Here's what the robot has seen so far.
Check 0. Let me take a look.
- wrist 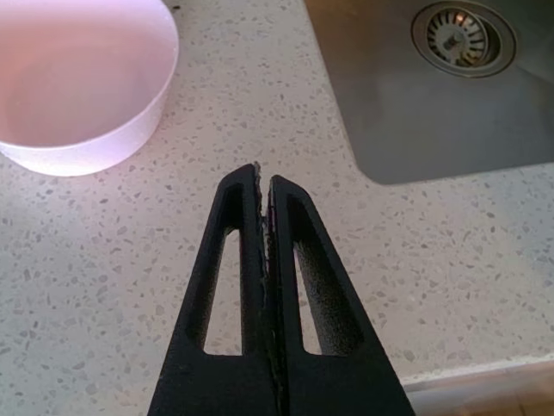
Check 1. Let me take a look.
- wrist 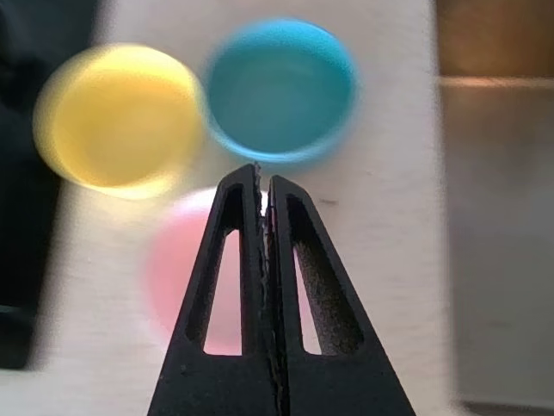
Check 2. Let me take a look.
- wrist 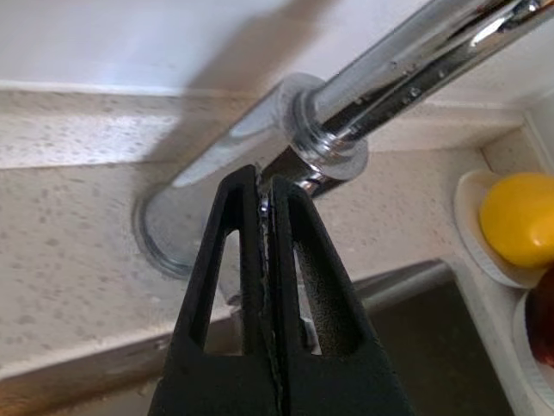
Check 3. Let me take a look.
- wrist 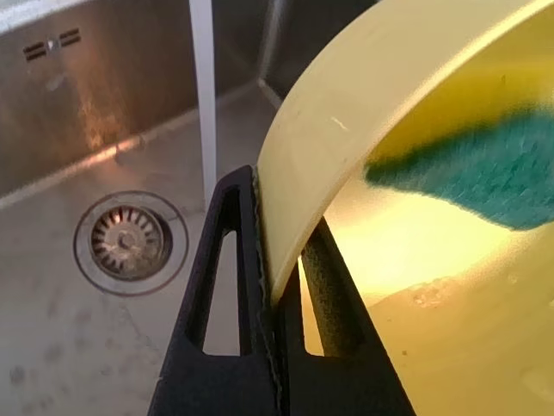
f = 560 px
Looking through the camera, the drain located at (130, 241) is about 58.8 cm away.
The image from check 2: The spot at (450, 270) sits 48.2 cm from the camera.
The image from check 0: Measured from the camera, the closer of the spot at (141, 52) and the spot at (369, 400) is the spot at (369, 400).
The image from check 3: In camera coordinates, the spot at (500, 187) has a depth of 17.0 cm.
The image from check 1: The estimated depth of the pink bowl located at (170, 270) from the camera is 37.7 cm.
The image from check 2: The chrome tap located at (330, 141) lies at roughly 21.3 cm from the camera.
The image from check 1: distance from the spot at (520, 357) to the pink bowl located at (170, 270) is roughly 40.4 cm
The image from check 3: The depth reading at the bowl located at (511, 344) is 17.4 cm.
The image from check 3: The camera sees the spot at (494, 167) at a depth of 16.6 cm.
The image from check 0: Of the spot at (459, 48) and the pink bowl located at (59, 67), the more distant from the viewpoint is the spot at (459, 48).
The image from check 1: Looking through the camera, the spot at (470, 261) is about 64.3 cm away.
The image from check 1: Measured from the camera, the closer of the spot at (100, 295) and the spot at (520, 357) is the spot at (100, 295).
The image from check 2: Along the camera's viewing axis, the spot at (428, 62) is 19.7 cm out.
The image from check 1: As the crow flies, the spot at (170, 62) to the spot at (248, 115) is 7.3 cm.
